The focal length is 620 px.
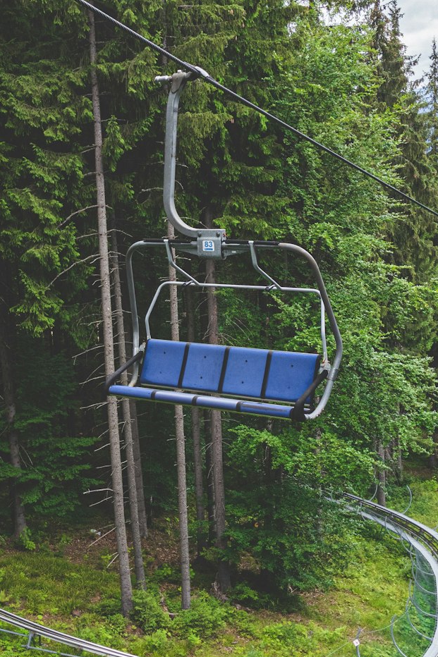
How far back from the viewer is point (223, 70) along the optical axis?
36.4 feet

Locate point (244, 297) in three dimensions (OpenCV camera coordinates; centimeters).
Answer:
(57, -72, 1409)

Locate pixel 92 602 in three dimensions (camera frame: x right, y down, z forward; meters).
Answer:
(-2.39, 5.11, 12.18)

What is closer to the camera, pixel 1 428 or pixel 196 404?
pixel 196 404

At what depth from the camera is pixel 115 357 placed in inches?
509

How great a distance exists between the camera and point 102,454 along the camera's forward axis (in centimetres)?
1628

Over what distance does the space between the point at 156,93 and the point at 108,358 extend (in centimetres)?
478

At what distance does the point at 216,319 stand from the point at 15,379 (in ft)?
16.8

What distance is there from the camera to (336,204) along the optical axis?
43.5 ft

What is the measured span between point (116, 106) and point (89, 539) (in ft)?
31.8

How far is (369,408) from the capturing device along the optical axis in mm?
12331

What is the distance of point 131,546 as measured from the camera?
14.8 m

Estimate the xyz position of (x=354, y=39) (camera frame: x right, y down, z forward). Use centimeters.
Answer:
(295, -630, 1304)

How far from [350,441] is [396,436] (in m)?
1.19

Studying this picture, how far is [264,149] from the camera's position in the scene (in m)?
12.3

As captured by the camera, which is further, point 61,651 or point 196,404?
point 61,651

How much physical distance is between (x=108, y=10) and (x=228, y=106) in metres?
2.80

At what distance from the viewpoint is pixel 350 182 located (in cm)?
1315

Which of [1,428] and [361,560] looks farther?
[361,560]

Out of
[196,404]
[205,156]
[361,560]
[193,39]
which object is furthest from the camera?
[361,560]

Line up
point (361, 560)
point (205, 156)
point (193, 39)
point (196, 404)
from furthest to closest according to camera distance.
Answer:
point (361, 560) > point (205, 156) > point (193, 39) > point (196, 404)

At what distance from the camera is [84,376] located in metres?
16.2

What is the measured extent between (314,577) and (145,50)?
10988 millimetres
